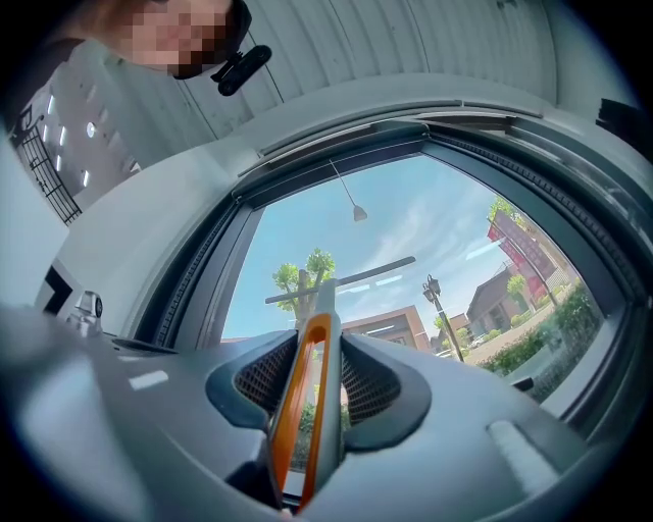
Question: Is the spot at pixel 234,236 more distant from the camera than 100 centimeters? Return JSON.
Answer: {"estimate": false}

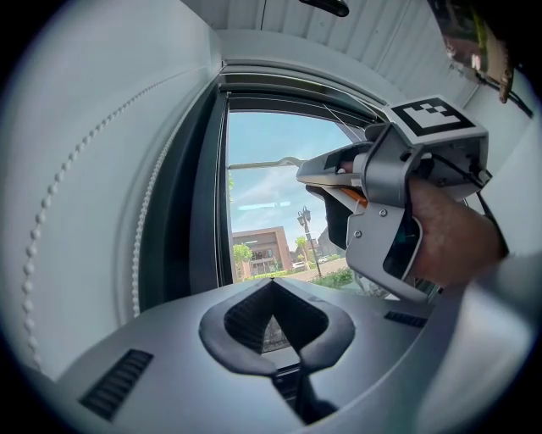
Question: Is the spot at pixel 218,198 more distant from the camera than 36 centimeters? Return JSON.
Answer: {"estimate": false}

